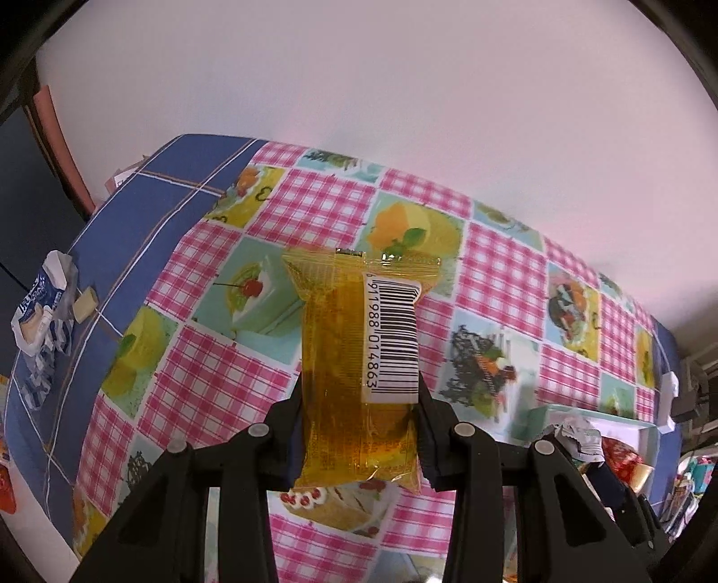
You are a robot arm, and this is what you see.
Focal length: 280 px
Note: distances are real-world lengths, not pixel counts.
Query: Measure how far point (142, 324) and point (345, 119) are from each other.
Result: around 35.8 centimeters
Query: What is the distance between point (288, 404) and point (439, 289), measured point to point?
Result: around 23.1 centimeters
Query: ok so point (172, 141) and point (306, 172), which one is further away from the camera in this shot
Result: point (172, 141)
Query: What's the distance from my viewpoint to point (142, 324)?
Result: around 22.9 centimeters
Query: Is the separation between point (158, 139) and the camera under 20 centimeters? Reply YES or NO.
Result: NO
